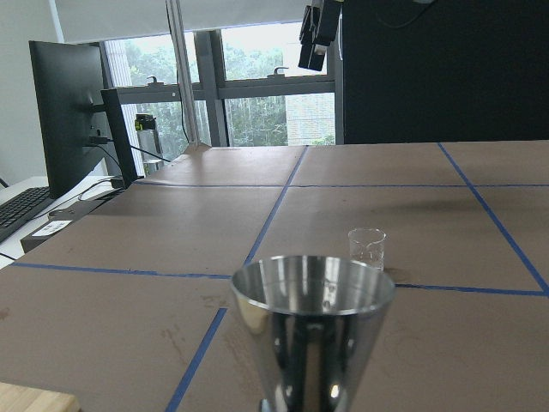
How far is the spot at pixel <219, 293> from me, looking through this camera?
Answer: 540 mm
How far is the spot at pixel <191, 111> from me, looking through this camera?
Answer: 1281 mm
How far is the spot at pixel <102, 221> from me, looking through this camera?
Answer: 815 mm
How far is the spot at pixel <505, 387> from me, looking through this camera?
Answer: 366 mm
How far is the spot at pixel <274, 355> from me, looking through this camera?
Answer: 197 mm
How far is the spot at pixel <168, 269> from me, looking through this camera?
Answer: 612 mm
